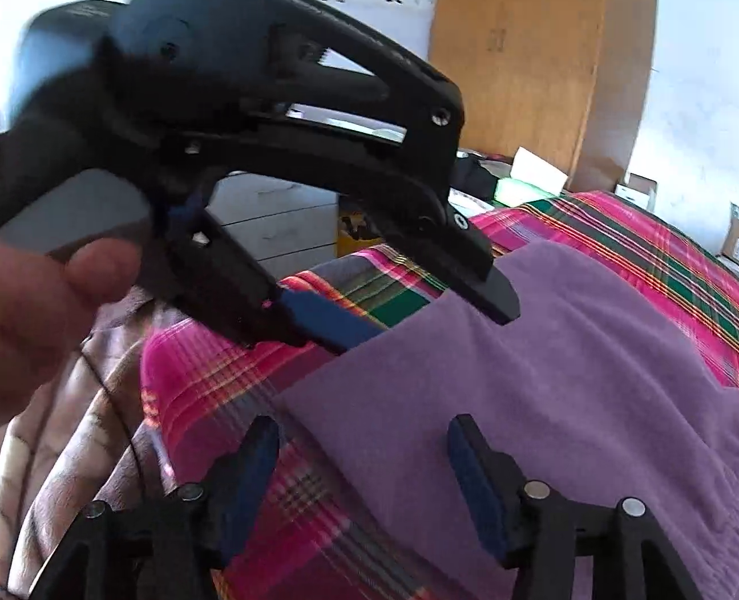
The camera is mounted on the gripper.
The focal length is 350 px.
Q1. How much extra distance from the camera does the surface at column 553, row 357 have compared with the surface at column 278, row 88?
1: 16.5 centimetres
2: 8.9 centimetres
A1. 2: 8.9 centimetres

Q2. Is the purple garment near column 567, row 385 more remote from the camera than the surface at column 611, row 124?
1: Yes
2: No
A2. 2: No

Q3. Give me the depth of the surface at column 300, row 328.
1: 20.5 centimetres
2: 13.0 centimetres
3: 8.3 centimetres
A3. 2: 13.0 centimetres

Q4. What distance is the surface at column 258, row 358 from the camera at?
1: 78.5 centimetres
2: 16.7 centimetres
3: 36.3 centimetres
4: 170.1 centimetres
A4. 2: 16.7 centimetres

